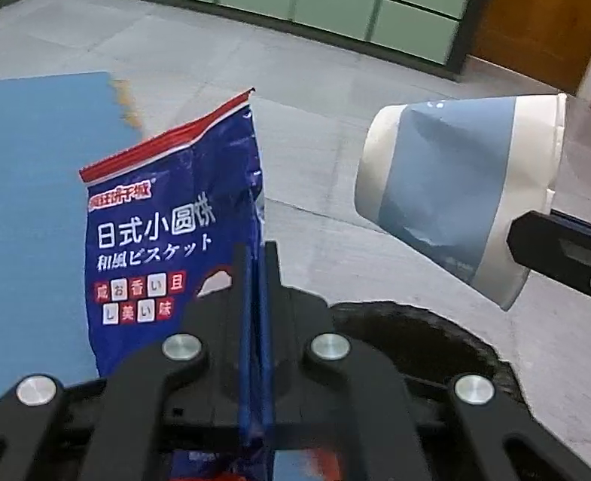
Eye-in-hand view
* **distance camera to the surface at (x=339, y=151):** 52.8 inches
* **the surface at (x=367, y=279) observed depth:** 39.8 inches
* **camera depth of the surface at (x=345, y=30):** 74.9 inches
* **camera-to-surface at (x=498, y=400) distance:** 2.7 inches
